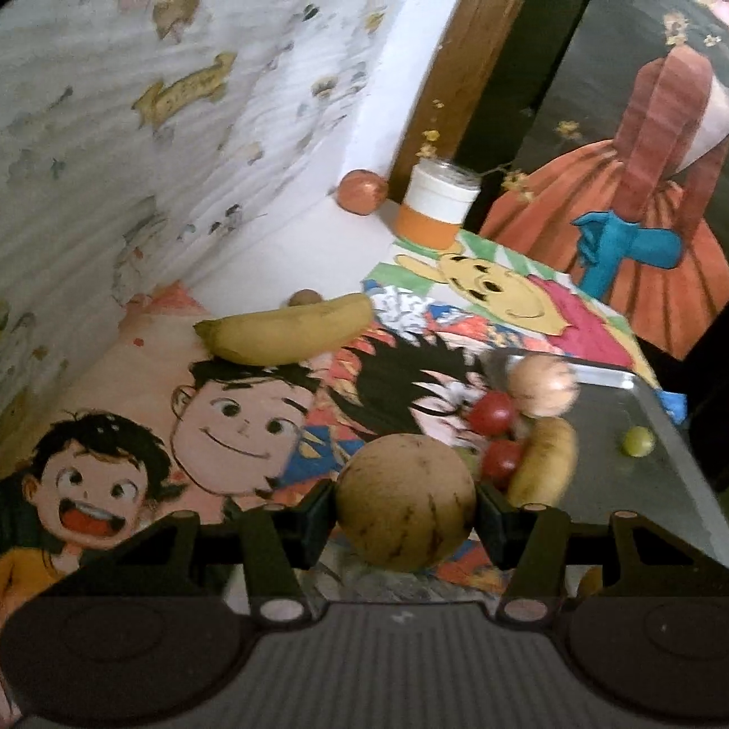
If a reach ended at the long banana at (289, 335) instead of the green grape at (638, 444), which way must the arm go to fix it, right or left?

Right

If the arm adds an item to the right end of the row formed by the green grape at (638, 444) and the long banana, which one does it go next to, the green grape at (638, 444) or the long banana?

The green grape

